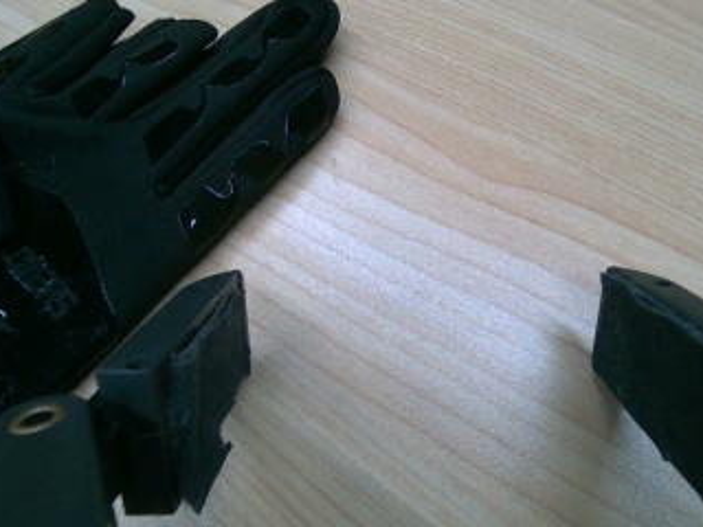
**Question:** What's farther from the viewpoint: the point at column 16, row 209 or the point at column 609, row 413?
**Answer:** The point at column 16, row 209 is more distant.

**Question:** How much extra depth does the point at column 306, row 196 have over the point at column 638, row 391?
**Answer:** by 5.4 cm

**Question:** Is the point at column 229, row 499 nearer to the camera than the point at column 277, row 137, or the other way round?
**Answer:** Pretty sure it's the point at column 229, row 499.

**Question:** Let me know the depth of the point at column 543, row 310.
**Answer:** The depth is 11.1 cm.

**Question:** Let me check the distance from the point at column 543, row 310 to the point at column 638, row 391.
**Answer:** I'd say 3.6 cm.

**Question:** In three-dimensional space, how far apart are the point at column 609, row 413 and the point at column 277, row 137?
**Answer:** It's about 10.5 cm.

